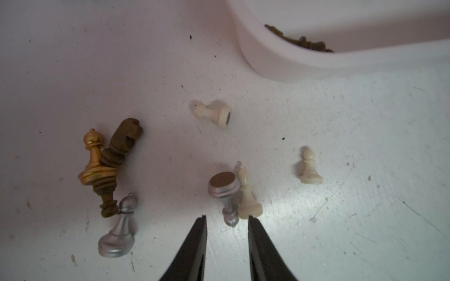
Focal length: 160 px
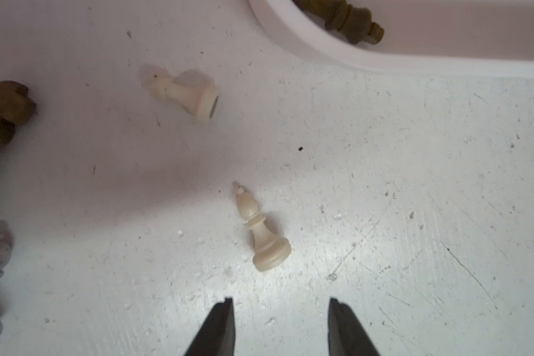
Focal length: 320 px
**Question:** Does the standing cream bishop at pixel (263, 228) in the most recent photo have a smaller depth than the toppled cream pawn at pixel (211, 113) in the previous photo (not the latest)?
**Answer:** No

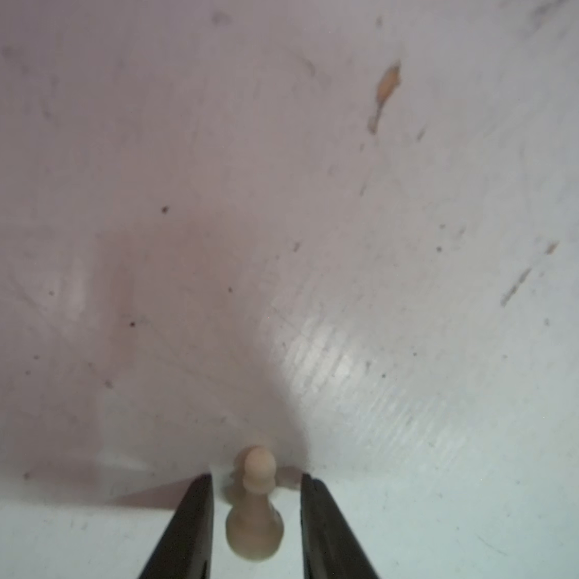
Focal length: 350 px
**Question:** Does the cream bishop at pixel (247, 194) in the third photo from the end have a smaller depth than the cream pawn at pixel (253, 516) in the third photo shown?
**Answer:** No

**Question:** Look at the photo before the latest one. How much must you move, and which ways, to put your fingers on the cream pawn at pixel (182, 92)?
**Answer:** Left 4.2 centimetres, then up 4.3 centimetres, then forward 7.2 centimetres

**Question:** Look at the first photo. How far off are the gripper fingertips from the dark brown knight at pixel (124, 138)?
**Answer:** 9.8 centimetres

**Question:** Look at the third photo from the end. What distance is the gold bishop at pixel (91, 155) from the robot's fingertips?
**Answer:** 11.8 centimetres

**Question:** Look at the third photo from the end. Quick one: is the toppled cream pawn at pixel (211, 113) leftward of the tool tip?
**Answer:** Yes

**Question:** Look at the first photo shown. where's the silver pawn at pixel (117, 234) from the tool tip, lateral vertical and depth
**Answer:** Left 8.6 centimetres, then down 3.2 centimetres, then forward 1.7 centimetres

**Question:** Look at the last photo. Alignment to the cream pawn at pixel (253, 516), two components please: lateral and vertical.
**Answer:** Left 0.0 centimetres, then down 0.5 centimetres

